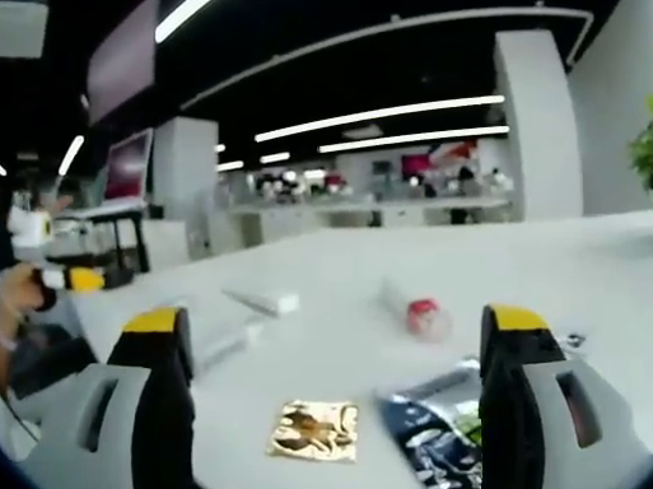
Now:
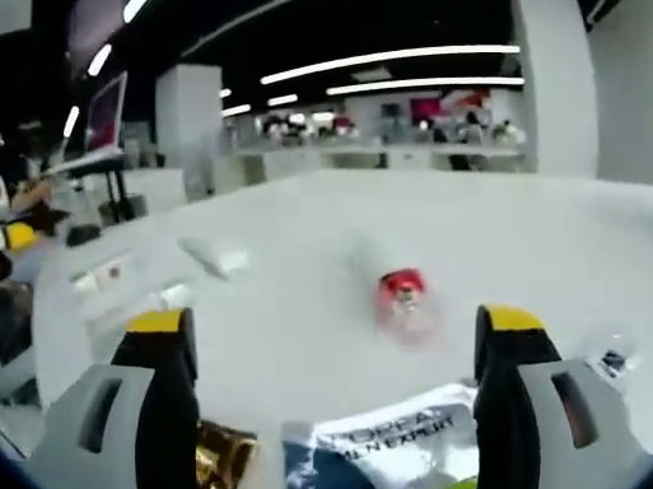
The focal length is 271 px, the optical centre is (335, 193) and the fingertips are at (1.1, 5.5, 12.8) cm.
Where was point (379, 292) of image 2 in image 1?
[408, 314]
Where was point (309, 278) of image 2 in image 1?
[351, 314]
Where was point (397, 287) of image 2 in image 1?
[419, 311]
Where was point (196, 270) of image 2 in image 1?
[254, 312]
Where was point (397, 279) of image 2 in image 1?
[419, 306]
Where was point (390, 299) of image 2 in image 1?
[416, 318]
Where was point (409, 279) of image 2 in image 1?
[429, 305]
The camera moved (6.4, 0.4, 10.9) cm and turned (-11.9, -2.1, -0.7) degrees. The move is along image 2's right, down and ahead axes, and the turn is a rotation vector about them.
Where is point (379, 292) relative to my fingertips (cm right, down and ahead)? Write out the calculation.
Match in image 1: (408, 314)
Lens distortion: too large to triangulate
Depth ≈ 21.3 cm
Right of the camera ≈ 3.7 cm
Down from the camera ≈ 8.2 cm
From the fingertips = (right, down, depth) − fingertips = (3.7, 8.2, 21.3) − (1.1, 5.5, 12.8) = (2.6, 2.7, 8.5) cm
If I closed now, would that point be between the fingertips? no
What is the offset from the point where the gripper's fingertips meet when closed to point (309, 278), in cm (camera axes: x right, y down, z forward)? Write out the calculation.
Match in image 1: (351, 314)
Lens distortion: small
With the camera's turn undone = (351, 314) rotated by (11.9, 2.1, 0.7) degrees = (359, 252)
Shift in x = 359 − 309 = 50 px
Pixels from centre = 359 − 335 = 24 px
Depth = (focal length × move right − pixels from centre × move ahead) ÷ shift = (271 × 6.4 − 24 × 10.9) ÷ 50 = (1734.4 − 261.6) ÷ 50 = 1472.8 ÷ 50 = 29.5 cm
Right of the camera ≈ -2.9 cm
Down from the camera ≈ 9.6 cm
From the fingertips = (right, down, depth) − fingertips = (-2.9, 9.6, 29.5) − (1.1, 5.5, 12.8) = (-4.0, 4.1, 16.7) cm
If I closed now, would that point be between the fingertips? no
